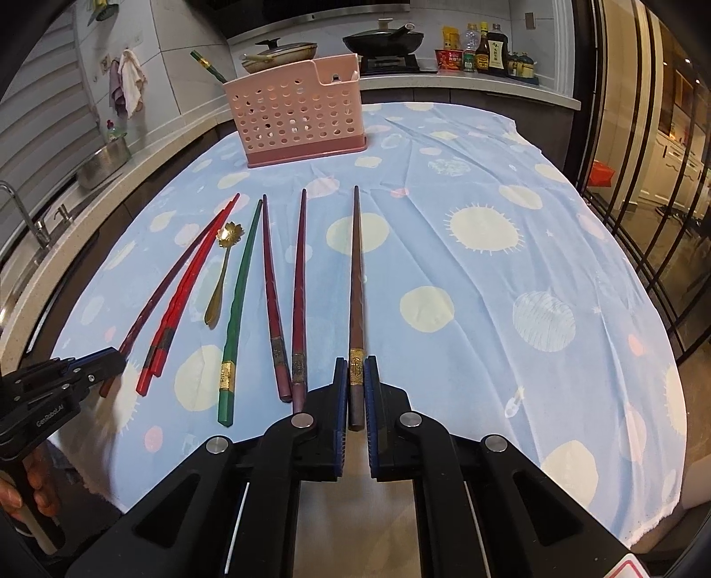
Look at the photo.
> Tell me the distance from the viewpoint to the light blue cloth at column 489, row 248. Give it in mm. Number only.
194
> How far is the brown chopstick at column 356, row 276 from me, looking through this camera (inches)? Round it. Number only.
7
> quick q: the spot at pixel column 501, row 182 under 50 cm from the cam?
Yep.
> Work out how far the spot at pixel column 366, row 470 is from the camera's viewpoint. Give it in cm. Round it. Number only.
11
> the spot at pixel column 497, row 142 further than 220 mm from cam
Yep.
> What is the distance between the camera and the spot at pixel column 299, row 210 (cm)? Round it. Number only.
25
